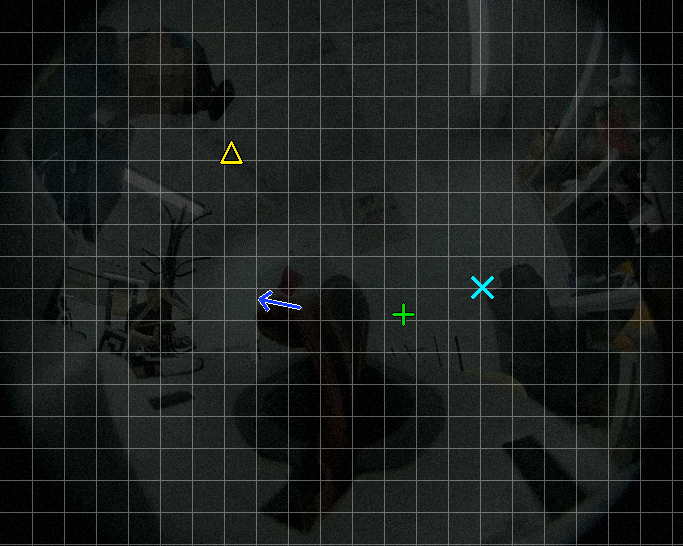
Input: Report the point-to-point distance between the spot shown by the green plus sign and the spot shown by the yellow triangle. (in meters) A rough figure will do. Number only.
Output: 2.30
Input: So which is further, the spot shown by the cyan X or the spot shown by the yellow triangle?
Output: spot shown by the yellow triangle
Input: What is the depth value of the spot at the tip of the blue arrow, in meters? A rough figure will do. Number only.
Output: 0.96
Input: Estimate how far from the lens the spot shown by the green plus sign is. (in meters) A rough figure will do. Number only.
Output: 1.05
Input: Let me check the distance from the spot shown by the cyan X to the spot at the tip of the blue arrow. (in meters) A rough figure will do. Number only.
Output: 1.50
